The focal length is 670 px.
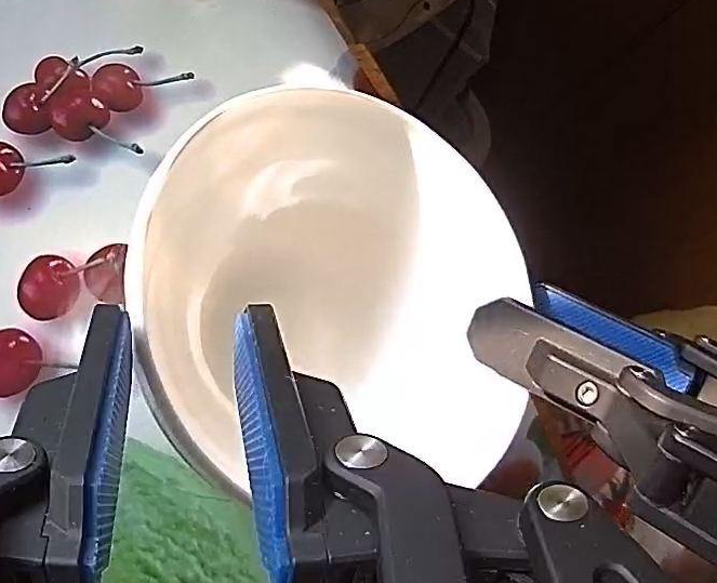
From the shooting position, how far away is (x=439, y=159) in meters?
0.177

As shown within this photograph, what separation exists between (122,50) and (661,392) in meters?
0.194

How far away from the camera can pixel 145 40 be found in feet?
0.690

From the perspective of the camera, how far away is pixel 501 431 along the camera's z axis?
17.0 cm

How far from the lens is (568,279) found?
101.2 cm

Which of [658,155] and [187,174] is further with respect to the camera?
[658,155]

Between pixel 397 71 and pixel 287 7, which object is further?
pixel 397 71

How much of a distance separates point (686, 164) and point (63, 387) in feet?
2.929

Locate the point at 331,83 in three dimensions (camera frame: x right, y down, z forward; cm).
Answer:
(-0.9, -7.9, 24.7)

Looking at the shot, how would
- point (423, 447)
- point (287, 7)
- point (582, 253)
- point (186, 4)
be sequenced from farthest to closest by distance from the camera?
1. point (582, 253)
2. point (287, 7)
3. point (186, 4)
4. point (423, 447)

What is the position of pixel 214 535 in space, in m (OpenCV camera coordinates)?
(-0.037, 0.072, 0.182)

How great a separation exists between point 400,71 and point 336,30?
0.375 m

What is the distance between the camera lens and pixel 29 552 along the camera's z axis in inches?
2.58

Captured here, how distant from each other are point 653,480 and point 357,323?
8.9 centimetres

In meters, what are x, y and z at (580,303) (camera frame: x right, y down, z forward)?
(0.069, 0.006, 0.198)

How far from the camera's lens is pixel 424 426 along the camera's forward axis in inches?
6.92

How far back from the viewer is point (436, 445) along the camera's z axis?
0.566 ft

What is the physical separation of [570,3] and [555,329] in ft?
2.559

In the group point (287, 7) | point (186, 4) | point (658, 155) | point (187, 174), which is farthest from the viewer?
point (658, 155)

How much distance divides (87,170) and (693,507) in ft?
0.605

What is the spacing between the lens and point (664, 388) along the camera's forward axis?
0.141 m

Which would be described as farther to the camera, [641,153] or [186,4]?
[641,153]

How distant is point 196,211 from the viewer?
0.141 metres
